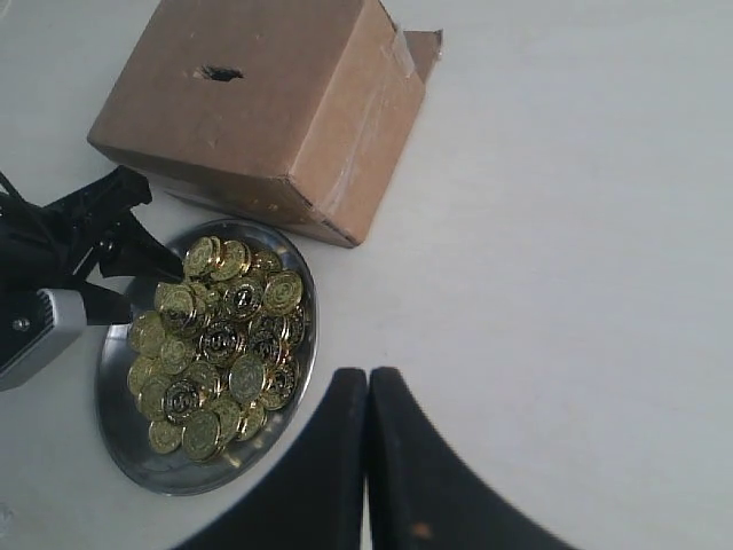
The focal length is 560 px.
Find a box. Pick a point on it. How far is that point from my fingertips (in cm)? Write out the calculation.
Where the fingertips would meet: at (362, 403), depth ≈ 12.0 cm
Box: at (273, 109), depth ≈ 34.8 cm
Ahead = object depth - fingertip depth = 34.8 - 12.0 = 22.8 cm
Right of the fingertips ≈ -5.6 cm
Down from the fingertips ≈ -12.1 cm
Distance = √(ahead² + right² + down²) = √(22.8² + (-5.6)² + (-12.1)²) = 26.4 cm
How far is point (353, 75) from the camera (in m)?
0.353
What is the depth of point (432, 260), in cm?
38.8
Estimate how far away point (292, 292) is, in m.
0.404
